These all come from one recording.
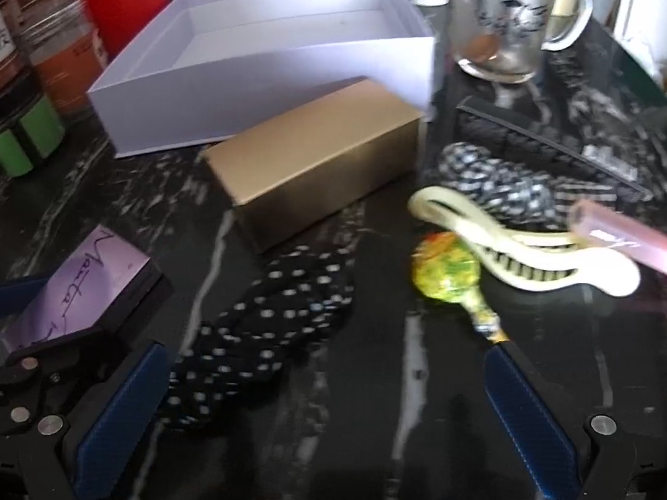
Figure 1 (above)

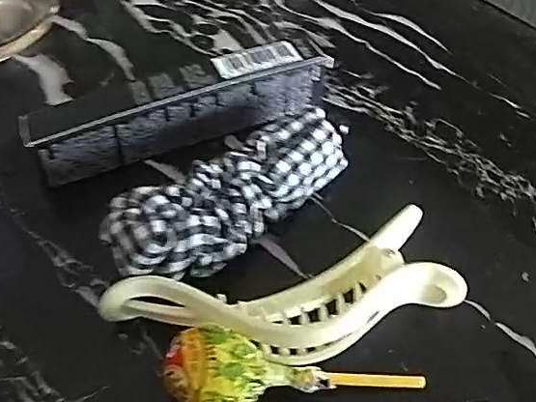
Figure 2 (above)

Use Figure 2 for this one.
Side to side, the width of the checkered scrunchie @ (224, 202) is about 31 mm.
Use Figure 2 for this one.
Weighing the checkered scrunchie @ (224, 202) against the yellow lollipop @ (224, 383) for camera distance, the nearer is the yellow lollipop.
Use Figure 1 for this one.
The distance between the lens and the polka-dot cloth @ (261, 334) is 144 mm.
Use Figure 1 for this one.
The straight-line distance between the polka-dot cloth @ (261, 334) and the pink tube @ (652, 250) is 175 mm.
